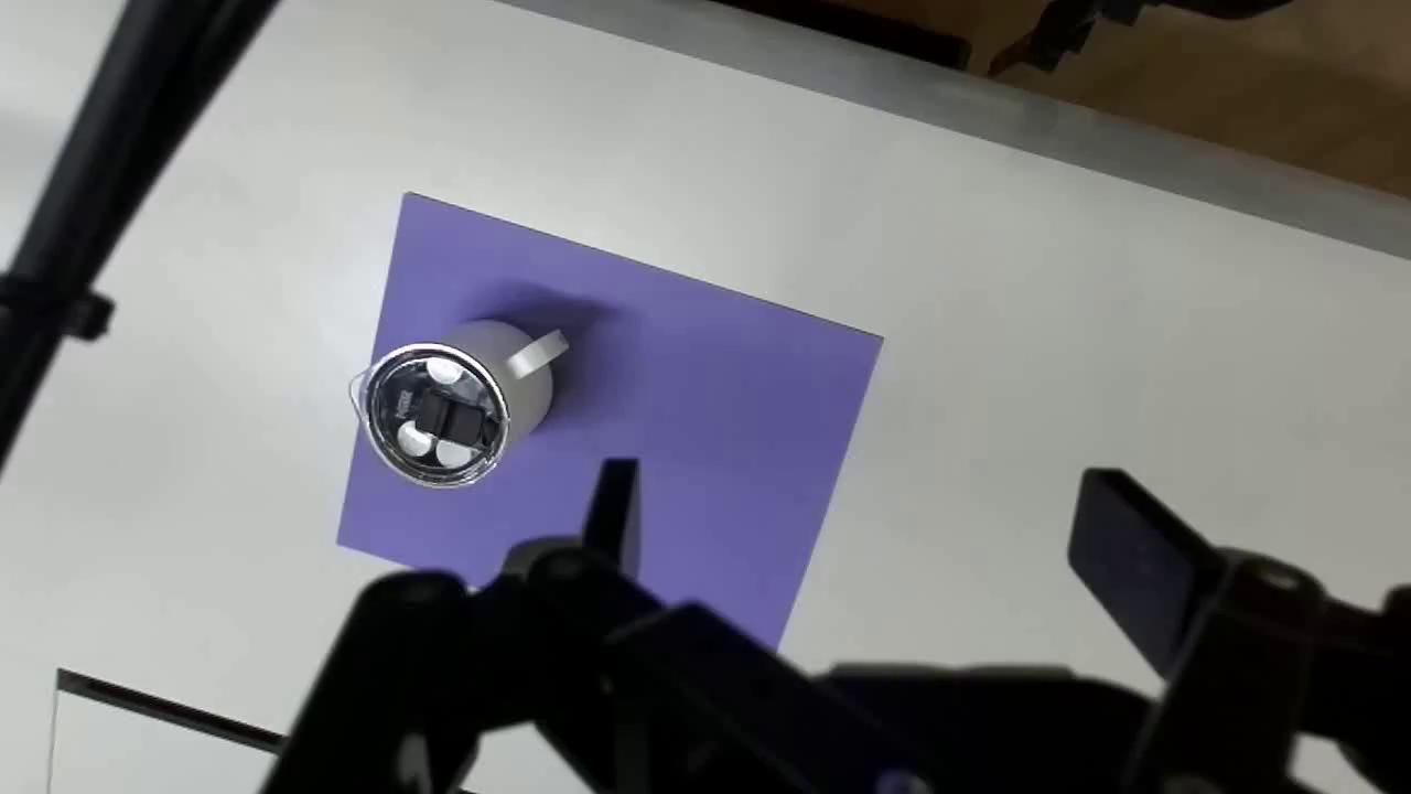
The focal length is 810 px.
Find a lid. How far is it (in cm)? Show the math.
Position in the image: (428, 400)
Edge pixels: (398, 349), (471, 480)
Apparent size = sqrt((471 - 398)^2 + (480 - 349)^2) = 150 px
Actual size ≈ 8.6 cm
Distance from the camera = focal length * actual size / apparent size = 810 * 8.6 / 150 = 46.4 cm
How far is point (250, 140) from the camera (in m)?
0.526
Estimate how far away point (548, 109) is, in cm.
51.0
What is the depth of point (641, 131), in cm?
51.0
